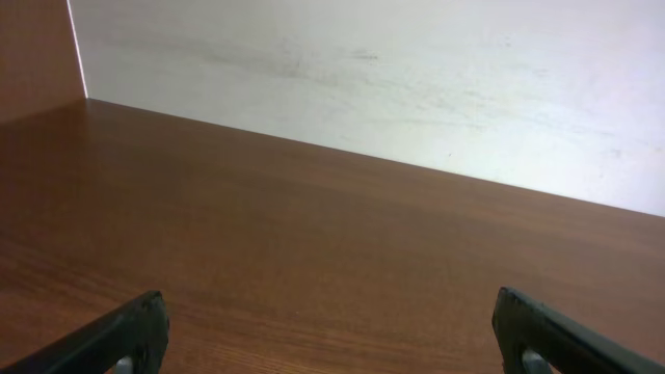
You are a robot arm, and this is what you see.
Could you check if the spot at pixel 361,345 is closer to the camera than 70 centimeters? Format: JSON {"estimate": true}
depth of the spot at pixel 311,232
Measure in centimetres. Format: JSON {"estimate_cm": 40.7}
So is the spot at pixel 381,123 further from the camera than 200 centimeters, would you say? Format: JSON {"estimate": false}
